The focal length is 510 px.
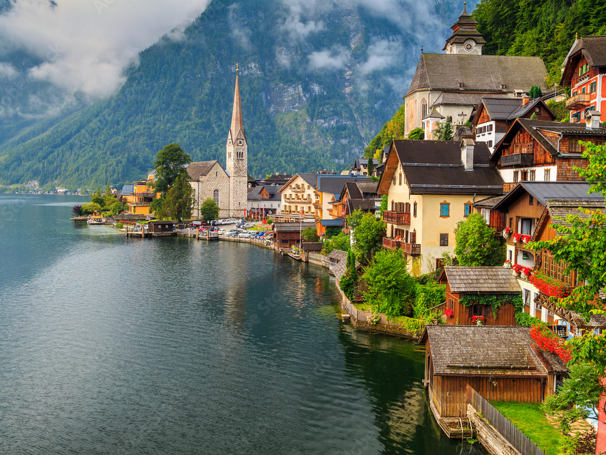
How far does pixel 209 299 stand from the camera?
167ft

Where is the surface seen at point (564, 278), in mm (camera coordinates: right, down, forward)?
(11695, 2294, 23191)

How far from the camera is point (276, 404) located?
2721 cm

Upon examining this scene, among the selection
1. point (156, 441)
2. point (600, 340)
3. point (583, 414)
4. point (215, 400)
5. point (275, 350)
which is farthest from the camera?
point (275, 350)

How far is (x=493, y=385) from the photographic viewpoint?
24023 mm

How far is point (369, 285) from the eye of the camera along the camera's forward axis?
41.6m

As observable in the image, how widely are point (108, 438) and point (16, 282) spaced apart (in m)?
41.2

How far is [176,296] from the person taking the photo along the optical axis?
52.3 meters

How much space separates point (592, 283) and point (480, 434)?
11596 mm

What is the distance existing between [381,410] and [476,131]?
122ft

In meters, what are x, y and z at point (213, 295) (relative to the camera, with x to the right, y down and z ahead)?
(-9.38, 7.10, 52.86)

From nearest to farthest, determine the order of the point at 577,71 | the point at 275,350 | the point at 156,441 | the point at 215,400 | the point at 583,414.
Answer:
1. the point at 583,414
2. the point at 156,441
3. the point at 215,400
4. the point at 275,350
5. the point at 577,71

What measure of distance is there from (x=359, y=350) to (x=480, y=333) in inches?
445

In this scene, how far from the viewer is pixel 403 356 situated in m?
33.7

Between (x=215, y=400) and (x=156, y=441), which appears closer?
(x=156, y=441)

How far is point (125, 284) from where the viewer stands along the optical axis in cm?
5783

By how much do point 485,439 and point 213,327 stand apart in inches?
960

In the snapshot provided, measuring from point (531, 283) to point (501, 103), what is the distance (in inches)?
1155

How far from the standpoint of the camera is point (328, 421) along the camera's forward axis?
25.3 metres

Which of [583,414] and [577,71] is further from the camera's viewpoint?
[577,71]

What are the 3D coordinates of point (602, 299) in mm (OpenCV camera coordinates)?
(8338, 2011, 14420)

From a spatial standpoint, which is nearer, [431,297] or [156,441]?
[156,441]

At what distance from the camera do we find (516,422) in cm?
2190
